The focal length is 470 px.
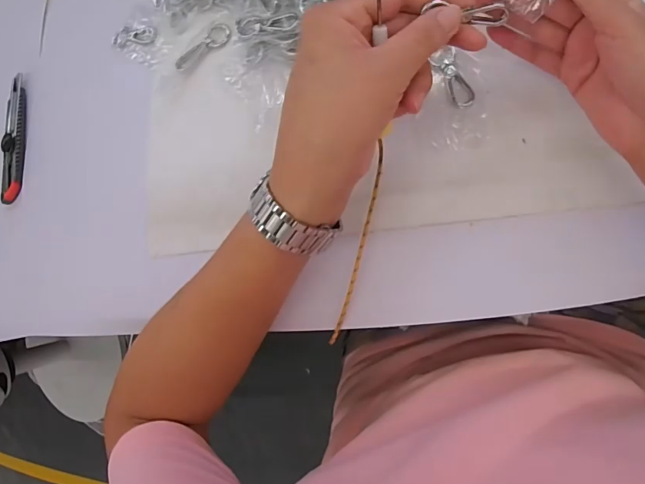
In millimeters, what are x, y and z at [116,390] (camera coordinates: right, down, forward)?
(-166, 114, 331)

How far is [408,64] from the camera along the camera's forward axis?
24.6cm

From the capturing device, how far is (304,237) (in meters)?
0.270

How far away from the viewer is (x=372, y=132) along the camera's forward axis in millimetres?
252

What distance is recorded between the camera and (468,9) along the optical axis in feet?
0.842

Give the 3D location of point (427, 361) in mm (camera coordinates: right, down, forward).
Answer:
(98, 116, 434)

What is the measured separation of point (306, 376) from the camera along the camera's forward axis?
1.133 m

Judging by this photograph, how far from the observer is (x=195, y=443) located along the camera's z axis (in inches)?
12.73

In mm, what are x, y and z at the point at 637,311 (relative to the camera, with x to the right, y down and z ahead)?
(325, 76, 410)

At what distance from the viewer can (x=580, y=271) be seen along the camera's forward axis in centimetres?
30.9

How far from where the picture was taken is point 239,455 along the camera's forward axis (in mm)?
1168

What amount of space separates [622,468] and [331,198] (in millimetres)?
227

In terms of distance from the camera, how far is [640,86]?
20.2cm
